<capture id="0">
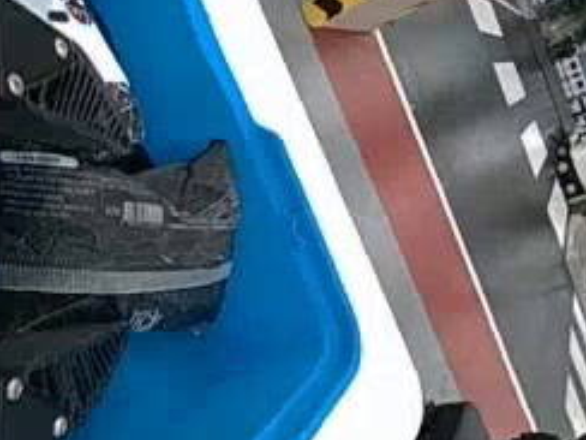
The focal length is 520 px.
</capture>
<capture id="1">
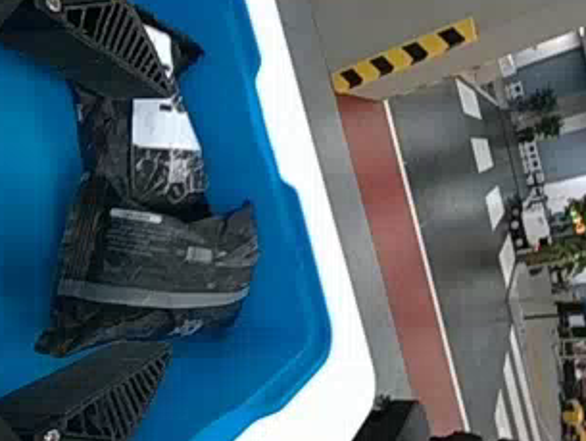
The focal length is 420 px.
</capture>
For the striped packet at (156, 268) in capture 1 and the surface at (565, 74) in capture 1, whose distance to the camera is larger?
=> The surface at (565, 74) in capture 1, it's more distant.
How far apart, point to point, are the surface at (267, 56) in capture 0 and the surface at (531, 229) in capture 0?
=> ~4.80 m
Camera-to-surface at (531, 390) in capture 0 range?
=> Roughly 3.23 m from the viewpoint.
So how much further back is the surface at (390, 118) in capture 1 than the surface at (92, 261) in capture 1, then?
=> 2.96 m behind.
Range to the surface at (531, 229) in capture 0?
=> Somewhere near 4.68 m.
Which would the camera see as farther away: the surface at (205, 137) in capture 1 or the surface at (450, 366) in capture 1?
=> Looks like the surface at (450, 366) in capture 1.
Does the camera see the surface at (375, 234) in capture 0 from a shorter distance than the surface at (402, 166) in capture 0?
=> yep
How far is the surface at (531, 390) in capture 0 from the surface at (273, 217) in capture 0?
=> It's about 3.53 m.
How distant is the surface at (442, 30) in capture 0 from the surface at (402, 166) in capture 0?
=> My estimate is 2.25 m.
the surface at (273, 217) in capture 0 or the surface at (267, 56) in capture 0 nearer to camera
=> The surface at (273, 217) in capture 0 is closer.
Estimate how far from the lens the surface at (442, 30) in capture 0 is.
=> Close to 4.34 m.
